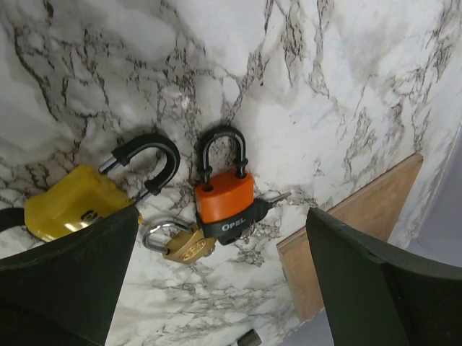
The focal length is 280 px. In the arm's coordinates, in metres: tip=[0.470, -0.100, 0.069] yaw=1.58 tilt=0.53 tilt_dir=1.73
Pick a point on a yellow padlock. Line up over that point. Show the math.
Yellow padlock: pixel (85, 196)
Going straight down, the gripper lands at: (183, 157)
Offset right in the picture ≈ -0.058 m
Offset up in the picture ≈ 0.015 m (measured parallel to the ground, though from here the point appears below the landing spot)
Picture right, in the arm's axes = (cos(yaw), sin(yaw)) = (cos(1.58), sin(1.58)) = (-0.009, 1.000)
Picture up, in the arm's axes = (-sin(yaw), cos(yaw)) = (-1.000, -0.009)
Move = offset right × picture right + offset up × picture up = -0.058 × (-0.009, 1.000) + 0.015 × (-1.000, -0.009) = (-0.014, -0.058) m
New position = tip + move = (0.470, -0.100) + (-0.014, -0.058) = (0.456, -0.158) m
Distance to move = √((-0.014)² + (-0.058)²) = 0.060 m
Lined up before moving (within 0.02 m)? 0.060 ≥ 0.02, so no
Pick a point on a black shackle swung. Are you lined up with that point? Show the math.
Black shackle swung: pixel (220, 131)
Going straight down, the gripper lands at: (183, 157)
Offset right in the picture ≈ 0.023 m
Offset up in the picture ≈ 0.016 m
Picture right, in the arm's axes = (cos(yaw), sin(yaw)) = (cos(1.58), sin(1.58)) = (-0.009, 1.000)
Picture up, in the arm's axes = (-sin(yaw), cos(yaw)) = (-1.000, -0.009)
Move = offset right × picture right + offset up × picture up = 0.023 × (-0.009, 1.000) + 0.016 × (-1.000, -0.009) = (-0.016, 0.023) m
New position = tip + move = (0.470, -0.100) + (-0.016, 0.023) = (0.454, -0.077) m
Distance to move = √((-0.016)² + 0.023²) = 0.028 m
Lined up (within 0.02 m)? 0.028 ≥ 0.02, so no
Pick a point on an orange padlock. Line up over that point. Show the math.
Orange padlock: pixel (224, 194)
Going straight down, the gripper lands at: (183, 157)
Offset right in the picture ≈ 0.017 m
Offset up in the picture ≈ -0.026 m
Picture right, in the arm's axes = (cos(yaw), sin(yaw)) = (cos(1.58), sin(1.58)) = (-0.009, 1.000)
Picture up, in the arm's axes = (-sin(yaw), cos(yaw)) = (-1.000, -0.009)
Move = offset right × picture right + offset up × picture up = 0.017 × (-0.009, 1.000) + (-0.026) × (-1.000, -0.009) = (0.026, 0.017) m
New position = tip + move = (0.470, -0.100) + (0.026, 0.017) = (0.496, -0.083) m
Distance to move = √(0.026² + 0.017²) = 0.031 m
Lined up before moving (within 0.02 m)? 0.031 ≥ 0.02, so no
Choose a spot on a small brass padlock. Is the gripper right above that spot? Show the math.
Small brass padlock: pixel (188, 246)
Going straight down, the gripper lands at: (183, 157)
Offset right in the picture ≈ -0.012 m
Offset up in the picture ≈ -0.080 m
Picture right, in the arm's axes = (cos(yaw), sin(yaw)) = (cos(1.58), sin(1.58)) = (-0.009, 1.000)
Picture up, in the arm's axes = (-sin(yaw), cos(yaw)) = (-1.000, -0.009)
Move = offset right × picture right + offset up × picture up = -0.012 × (-0.009, 1.000) + (-0.080) × (-1.000, -0.009) = (0.080, -0.011) m
New position = tip + move = (0.470, -0.100) + (0.080, -0.011) = (0.550, -0.111) m
Distance to move = √(0.080² + (-0.011)²) = 0.081 m
Lined up (within 0.02 m)? 0.081 ≥ 0.02, so no
